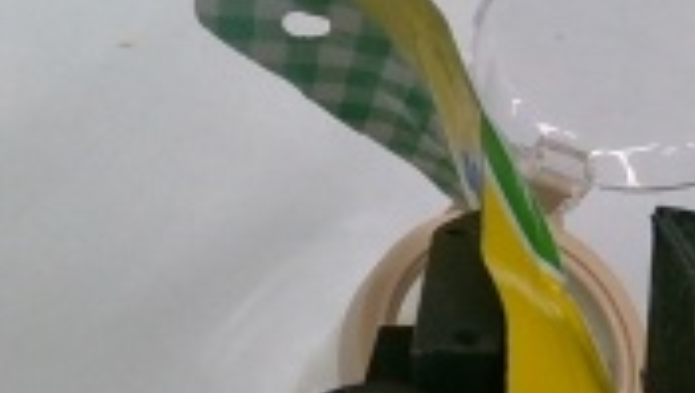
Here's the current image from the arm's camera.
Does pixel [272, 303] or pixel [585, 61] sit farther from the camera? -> pixel [272, 303]
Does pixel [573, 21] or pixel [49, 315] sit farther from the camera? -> pixel [49, 315]
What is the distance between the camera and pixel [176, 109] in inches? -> 12.7in
